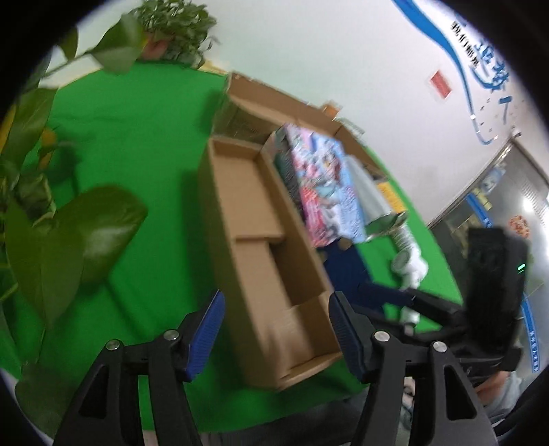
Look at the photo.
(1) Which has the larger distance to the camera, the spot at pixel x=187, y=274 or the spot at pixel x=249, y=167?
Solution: The spot at pixel x=249, y=167.
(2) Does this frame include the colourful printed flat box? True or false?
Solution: True.
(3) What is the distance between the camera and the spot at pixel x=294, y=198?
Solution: Roughly 9.7 inches.
